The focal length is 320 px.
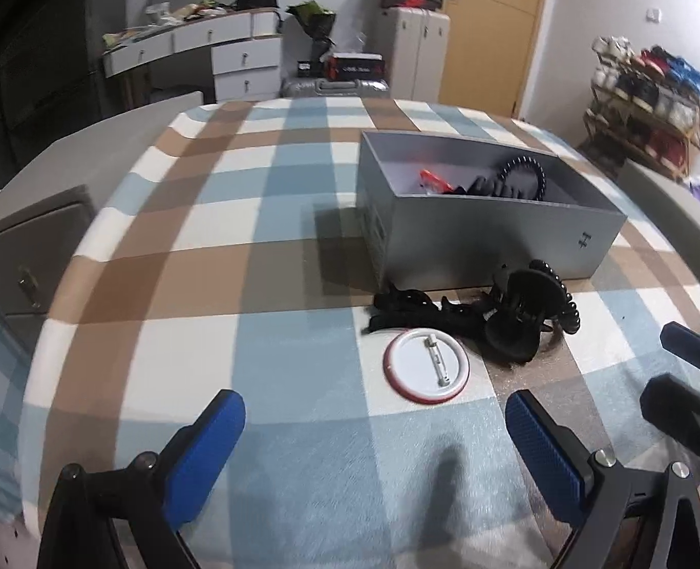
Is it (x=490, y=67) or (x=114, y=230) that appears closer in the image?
(x=114, y=230)

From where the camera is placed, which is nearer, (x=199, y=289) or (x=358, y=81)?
(x=199, y=289)

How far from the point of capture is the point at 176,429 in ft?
0.391

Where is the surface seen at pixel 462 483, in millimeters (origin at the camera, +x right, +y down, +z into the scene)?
(46, 83, 107)

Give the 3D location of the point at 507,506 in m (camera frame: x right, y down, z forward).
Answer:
(0.066, 0.094, 0.097)

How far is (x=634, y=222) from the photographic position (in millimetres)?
296

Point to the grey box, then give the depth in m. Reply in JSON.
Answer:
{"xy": [482, 243], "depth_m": 0.160}

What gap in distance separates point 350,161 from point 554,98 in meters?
2.315

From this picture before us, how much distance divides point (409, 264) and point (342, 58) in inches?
53.40

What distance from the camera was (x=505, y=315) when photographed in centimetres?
14.3

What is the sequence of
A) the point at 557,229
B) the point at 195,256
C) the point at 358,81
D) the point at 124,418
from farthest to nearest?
the point at 358,81 → the point at 195,256 → the point at 557,229 → the point at 124,418

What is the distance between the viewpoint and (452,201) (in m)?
0.139

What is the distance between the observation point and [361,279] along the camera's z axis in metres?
0.190

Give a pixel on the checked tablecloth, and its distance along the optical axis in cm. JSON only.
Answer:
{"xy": [282, 243], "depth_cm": 21.2}

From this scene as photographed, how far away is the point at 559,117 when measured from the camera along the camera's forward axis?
5.390 ft

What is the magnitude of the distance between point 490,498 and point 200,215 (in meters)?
0.272

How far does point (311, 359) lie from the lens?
0.151 meters

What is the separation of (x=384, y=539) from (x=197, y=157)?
1.297ft

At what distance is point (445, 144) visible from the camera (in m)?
0.213

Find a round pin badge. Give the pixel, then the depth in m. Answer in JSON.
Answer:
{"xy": [426, 364], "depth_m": 0.147}
